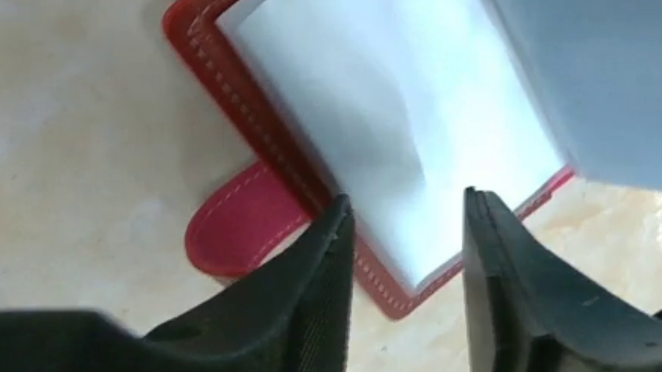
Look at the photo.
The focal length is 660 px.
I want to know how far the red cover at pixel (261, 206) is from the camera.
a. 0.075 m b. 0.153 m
b.
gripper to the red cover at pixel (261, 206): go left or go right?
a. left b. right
a.
